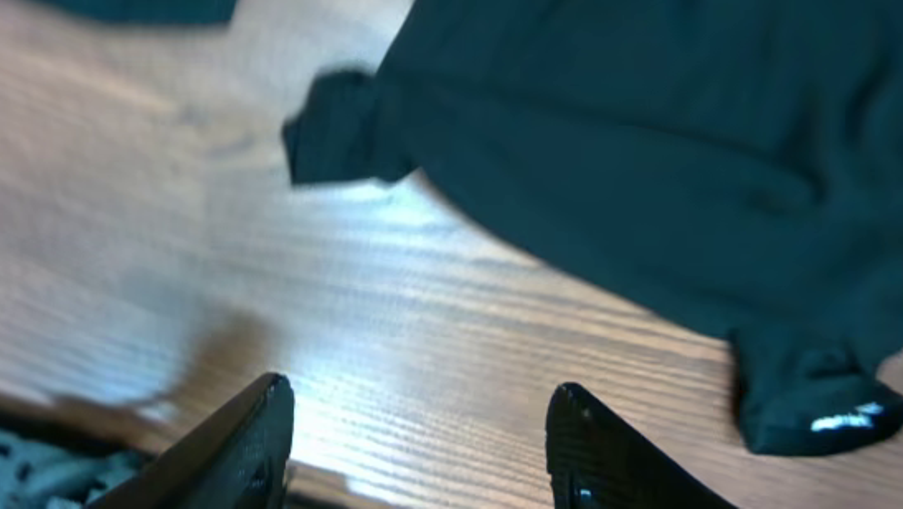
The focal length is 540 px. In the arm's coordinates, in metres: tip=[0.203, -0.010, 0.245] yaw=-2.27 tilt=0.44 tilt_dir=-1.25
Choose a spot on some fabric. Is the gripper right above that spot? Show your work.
Fabric: pixel (659, 86)
Where the gripper would land: (329, 232)
Gap right in the image ≈ 0.231 m
Gap up in the image ≈ 0.099 m
Image right, in the arm's axes = (cos(yaw), sin(yaw)) = (cos(-2.27), sin(-2.27)) = (-0.644, -0.765)
Image up, in the arm's axes = (-sin(yaw), cos(yaw)) = (0.765, -0.644)
Move = gap right × image right + gap up × image up = 0.231 × (-0.644, -0.765) + 0.099 × (0.765, -0.644) = (-0.073, -0.240) m
Goal = tip + move = (0.203, -0.010) + (-0.073, -0.240) = (0.130, -0.250) m
Length of the move = √((-0.073)² + (-0.240)²) = 0.251 m
Lined up (within 0.02 m)? 0.251 ≥ 0.02, so no
